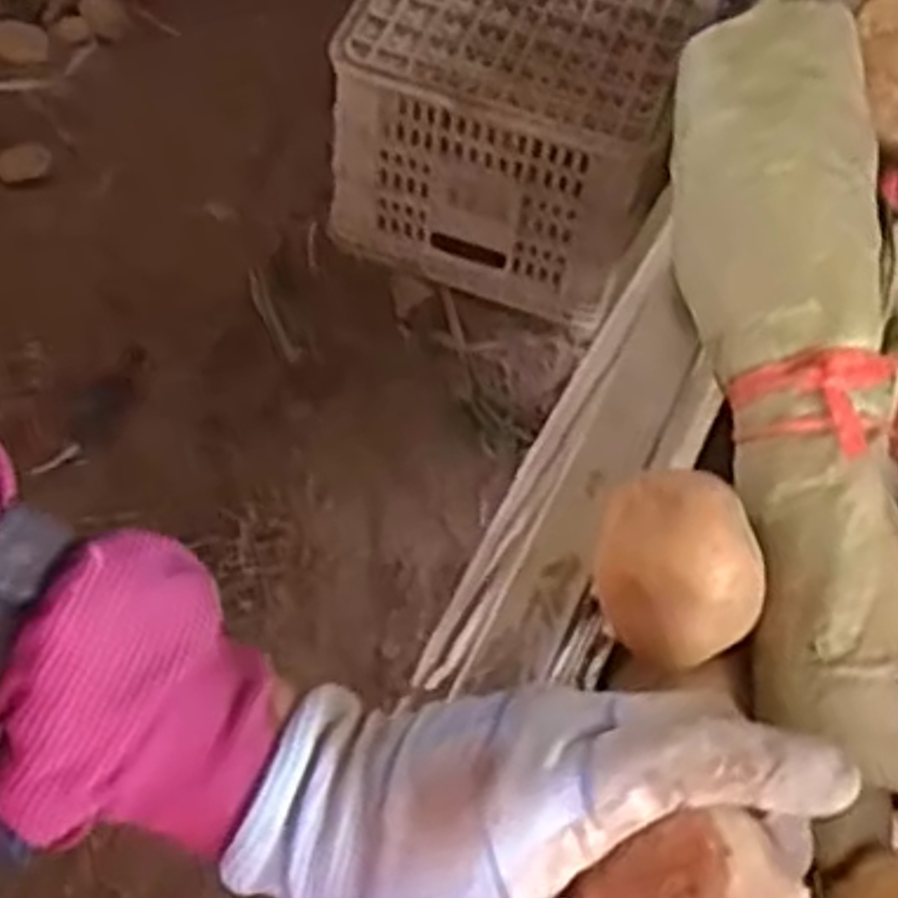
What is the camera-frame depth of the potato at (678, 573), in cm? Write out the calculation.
Edge pixels: (676, 469), (676, 677)
True size across the line of sight ≈ 6.6 cm
Size in pixels = 677 − 469 = 208 px
Focal length ≈ 1300 px
Depth = focal length × true size ÷ size in pixels = 1300 × 6.6 ÷ 208 = 41.2 cm
